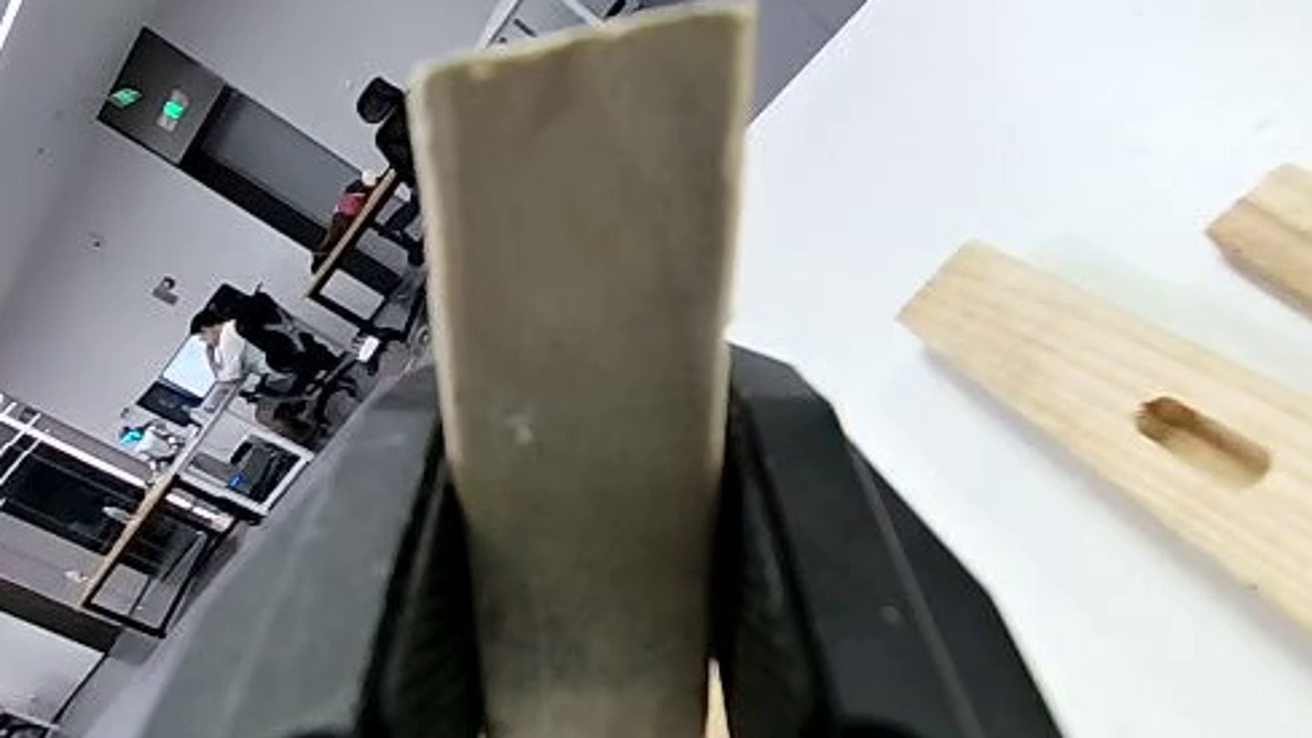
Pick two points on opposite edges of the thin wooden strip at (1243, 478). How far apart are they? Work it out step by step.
Real span ≈ 3.9 cm
Edge pixels: (1194, 543), (1305, 398)
Apparent span = sqrt((1305 - 1194)^2 + (543 - 398)^2) = 183 px
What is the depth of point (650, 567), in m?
0.071
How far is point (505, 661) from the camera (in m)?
0.073
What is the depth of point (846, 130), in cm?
41.8
